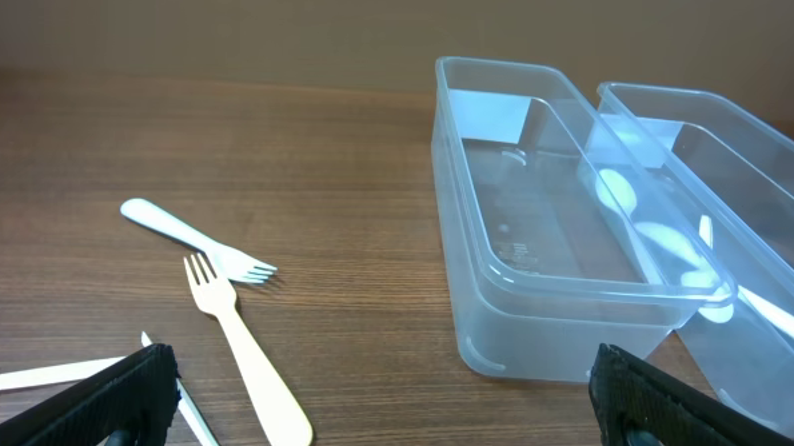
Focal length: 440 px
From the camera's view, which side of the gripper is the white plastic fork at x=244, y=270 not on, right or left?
right
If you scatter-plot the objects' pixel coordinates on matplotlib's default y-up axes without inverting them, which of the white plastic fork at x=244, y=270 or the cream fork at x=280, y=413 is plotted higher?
the cream fork
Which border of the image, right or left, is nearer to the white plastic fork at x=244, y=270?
left
